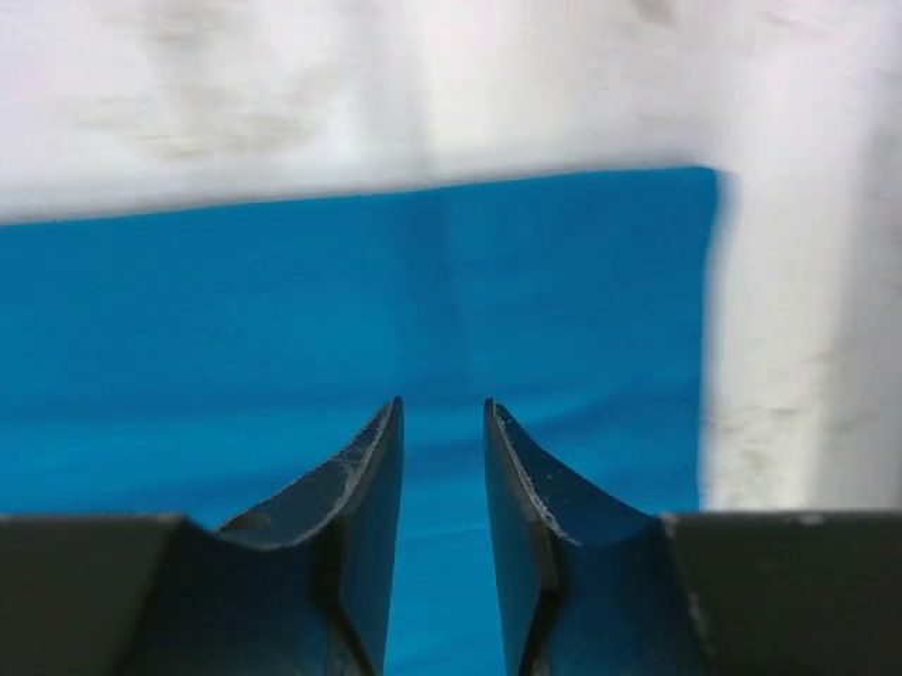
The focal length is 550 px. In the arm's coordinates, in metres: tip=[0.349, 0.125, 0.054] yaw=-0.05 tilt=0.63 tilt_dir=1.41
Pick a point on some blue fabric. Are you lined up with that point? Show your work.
Blue fabric: at (192, 355)
Going straight down, the gripper lands at: (433, 375)
Error right in the image ≈ -0.077 m
Error up in the image ≈ 0.010 m
Image right, in the arm's axes = (cos(yaw), sin(yaw)) = (cos(-0.05), sin(-0.05)) = (0.999, -0.050)
Image up, in the arm's axes = (-sin(yaw), cos(yaw)) = (0.050, 0.999)
Move = error right × image right + error up × image up = -0.077 × (0.999, -0.050) + 0.010 × (0.050, 0.999) = (-0.076, 0.014) m
Goal = tip + move = (0.349, 0.125) + (-0.076, 0.014) = (0.273, 0.139) m
Distance to move = √((-0.076)² + 0.014²) = 0.077 m
Lined up (within 0.02 m)? 0.077 ≥ 0.02, so no
